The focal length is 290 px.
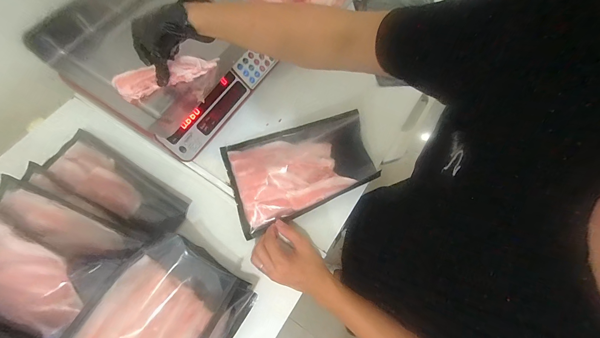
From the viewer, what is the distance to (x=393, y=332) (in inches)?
17.45

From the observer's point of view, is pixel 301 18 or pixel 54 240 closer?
pixel 301 18

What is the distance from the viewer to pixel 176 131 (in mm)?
546

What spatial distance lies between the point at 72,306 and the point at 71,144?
31.7 cm

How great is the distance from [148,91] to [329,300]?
48.3 cm

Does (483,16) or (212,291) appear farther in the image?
(212,291)

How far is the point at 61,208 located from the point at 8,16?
414 mm

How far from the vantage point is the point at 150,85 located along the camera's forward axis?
519mm

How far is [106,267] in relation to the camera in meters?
0.438

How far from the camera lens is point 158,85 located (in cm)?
52.2

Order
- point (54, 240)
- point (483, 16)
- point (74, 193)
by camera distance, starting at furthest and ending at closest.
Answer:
point (74, 193)
point (54, 240)
point (483, 16)

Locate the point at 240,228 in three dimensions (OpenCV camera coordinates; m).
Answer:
(-0.114, 0.113, 0.552)

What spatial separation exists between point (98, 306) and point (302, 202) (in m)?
0.356

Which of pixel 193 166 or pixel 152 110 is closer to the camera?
pixel 152 110

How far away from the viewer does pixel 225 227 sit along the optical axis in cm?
55.0

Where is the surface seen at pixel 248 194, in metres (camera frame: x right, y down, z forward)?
(-0.098, 0.049, 0.553)

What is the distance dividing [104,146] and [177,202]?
8.40 inches

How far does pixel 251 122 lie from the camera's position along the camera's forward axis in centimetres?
63.2

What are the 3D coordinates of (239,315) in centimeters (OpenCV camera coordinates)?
(-9.6, 23.2, 45.6)

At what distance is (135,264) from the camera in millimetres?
452

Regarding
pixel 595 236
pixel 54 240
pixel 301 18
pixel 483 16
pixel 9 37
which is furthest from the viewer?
pixel 9 37

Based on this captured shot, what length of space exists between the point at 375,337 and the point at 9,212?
0.612 metres

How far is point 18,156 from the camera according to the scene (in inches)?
22.12
